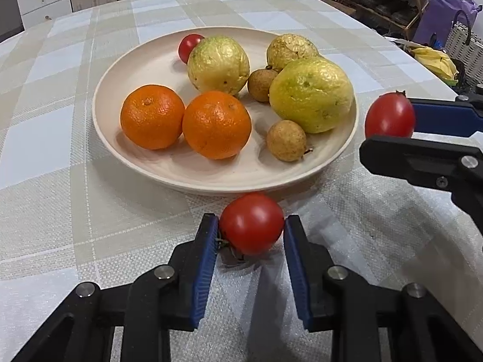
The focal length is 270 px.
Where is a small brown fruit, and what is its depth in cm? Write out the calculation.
Location: (287, 146)
Endpoints: (286, 120), (286, 161)
Span in the image = 161 - 120 = 41 px
Real span ≈ 3.0 cm
Distance from the camera = focal length × real span / span in the image = 270 × 3.0 / 41 = 19.8 cm
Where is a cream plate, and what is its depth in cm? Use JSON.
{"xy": [177, 167], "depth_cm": 18.6}
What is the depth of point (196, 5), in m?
0.42
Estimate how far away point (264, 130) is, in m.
0.22
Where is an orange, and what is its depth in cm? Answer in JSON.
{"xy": [218, 126], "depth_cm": 16.9}
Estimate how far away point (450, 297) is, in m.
0.13
